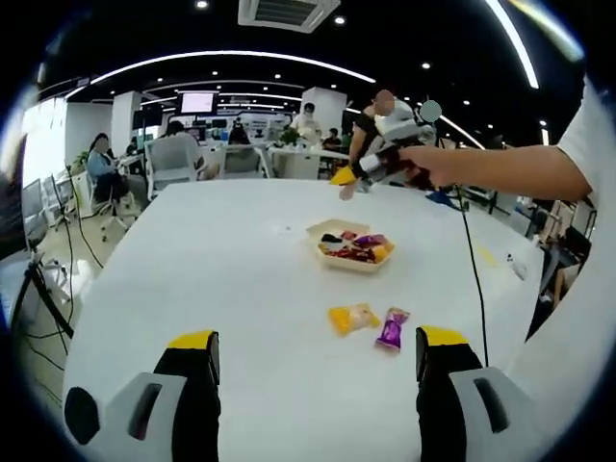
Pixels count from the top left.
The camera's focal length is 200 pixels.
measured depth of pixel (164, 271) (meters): 0.32
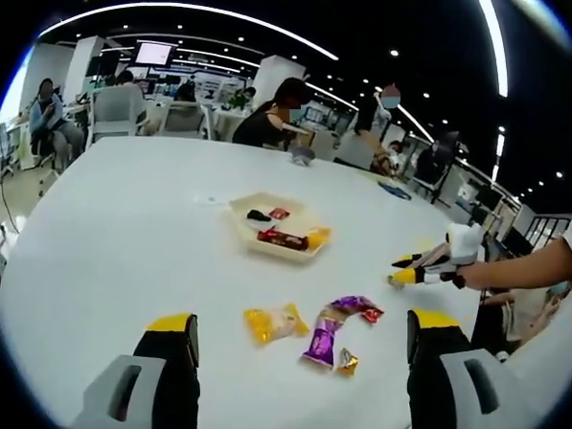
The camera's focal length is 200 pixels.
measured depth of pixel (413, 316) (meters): 0.09
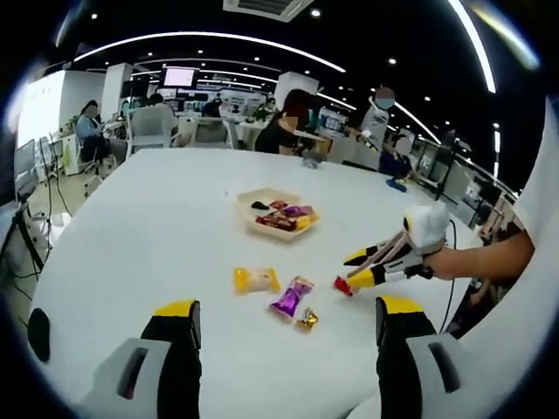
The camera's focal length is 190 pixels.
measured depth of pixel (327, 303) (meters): 0.28
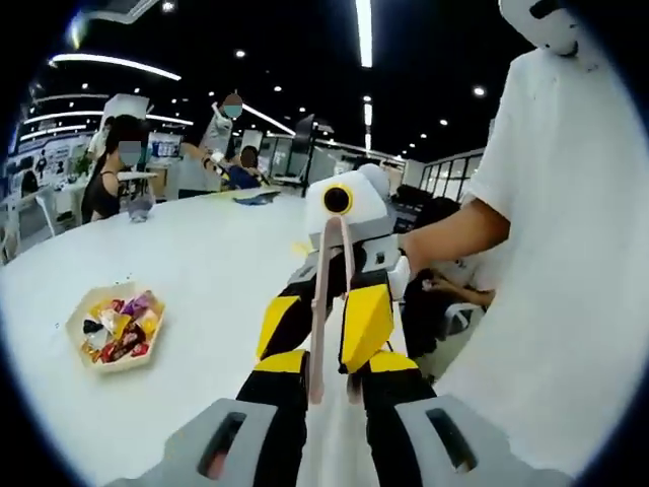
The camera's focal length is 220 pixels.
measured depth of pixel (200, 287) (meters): 0.39
